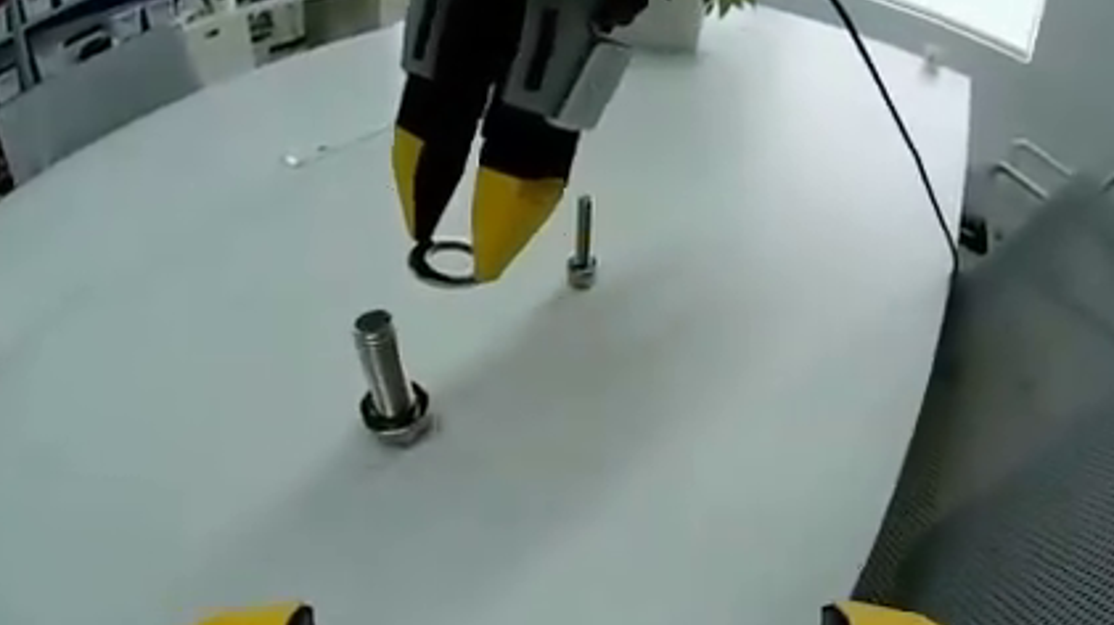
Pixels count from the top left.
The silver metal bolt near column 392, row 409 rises 6.7 centimetres from the work surface.
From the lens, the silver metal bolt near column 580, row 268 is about 35.0 centimetres away.
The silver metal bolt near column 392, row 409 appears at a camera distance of 25.6 centimetres.
